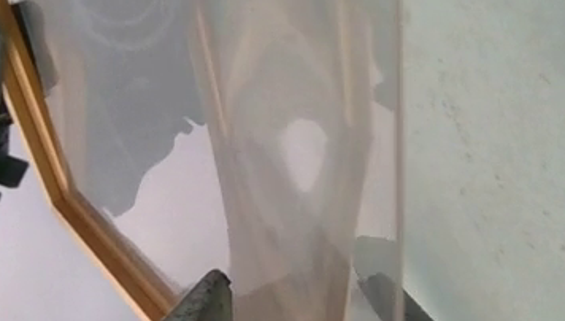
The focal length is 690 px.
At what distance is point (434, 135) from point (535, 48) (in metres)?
0.09

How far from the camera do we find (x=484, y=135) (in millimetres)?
203

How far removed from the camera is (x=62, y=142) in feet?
1.55

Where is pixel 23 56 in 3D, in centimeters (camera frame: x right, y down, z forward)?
(-16.5, -6.6, 44.6)

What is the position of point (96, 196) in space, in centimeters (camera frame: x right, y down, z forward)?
(-12.2, 2.4, 45.4)

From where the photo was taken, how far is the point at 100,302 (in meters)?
0.90

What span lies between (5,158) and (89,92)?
199 mm

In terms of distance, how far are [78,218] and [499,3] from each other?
1.276 feet

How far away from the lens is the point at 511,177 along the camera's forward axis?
7.71 inches

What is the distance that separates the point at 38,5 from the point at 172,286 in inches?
7.07

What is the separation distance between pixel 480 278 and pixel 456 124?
6.4 cm

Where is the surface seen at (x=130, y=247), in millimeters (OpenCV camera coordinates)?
(-96, 55, 436)

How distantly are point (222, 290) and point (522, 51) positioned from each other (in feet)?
0.31

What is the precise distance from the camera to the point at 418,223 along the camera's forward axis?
29.9 cm

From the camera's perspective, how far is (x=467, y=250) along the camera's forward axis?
0.25m

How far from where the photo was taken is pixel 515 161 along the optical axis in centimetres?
19.1

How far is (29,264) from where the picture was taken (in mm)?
852

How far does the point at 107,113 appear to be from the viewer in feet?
1.26
